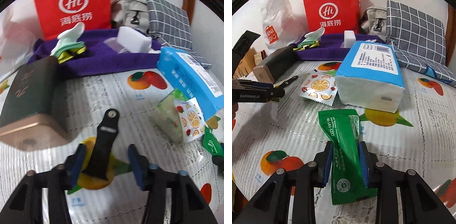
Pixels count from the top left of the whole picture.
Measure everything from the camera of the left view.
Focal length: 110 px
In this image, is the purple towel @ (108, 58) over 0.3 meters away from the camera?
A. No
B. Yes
A

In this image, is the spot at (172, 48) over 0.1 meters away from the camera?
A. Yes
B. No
A

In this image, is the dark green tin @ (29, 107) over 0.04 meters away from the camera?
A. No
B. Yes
B

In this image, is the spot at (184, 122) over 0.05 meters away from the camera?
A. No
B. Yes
B

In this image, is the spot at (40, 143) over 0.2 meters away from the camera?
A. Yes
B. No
B

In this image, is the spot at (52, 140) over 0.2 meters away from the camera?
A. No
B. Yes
A

